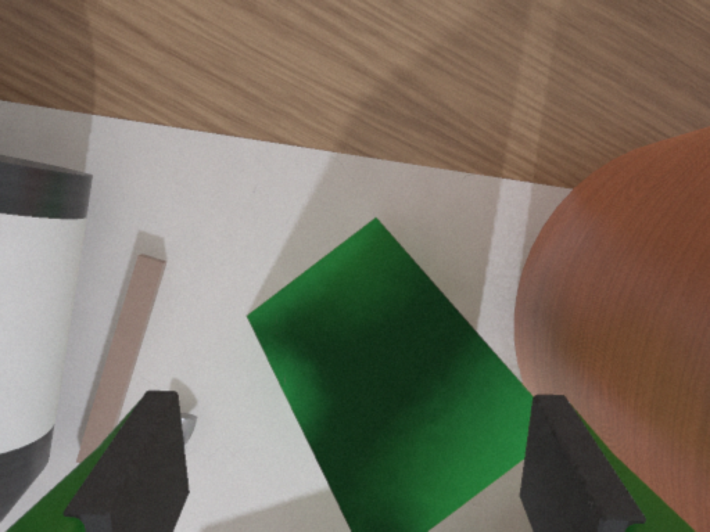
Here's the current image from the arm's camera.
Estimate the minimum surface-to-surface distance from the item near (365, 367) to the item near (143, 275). 36 millimeters.
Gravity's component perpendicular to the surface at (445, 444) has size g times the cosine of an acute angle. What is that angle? 49 deg.
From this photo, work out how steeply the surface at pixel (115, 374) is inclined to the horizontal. 0 deg.
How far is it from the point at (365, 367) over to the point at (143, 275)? 95 millimeters.
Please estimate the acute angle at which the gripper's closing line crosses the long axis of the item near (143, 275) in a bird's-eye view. 72 deg.
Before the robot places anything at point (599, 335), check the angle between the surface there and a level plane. 86 deg.
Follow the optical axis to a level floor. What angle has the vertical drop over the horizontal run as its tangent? 81 deg.
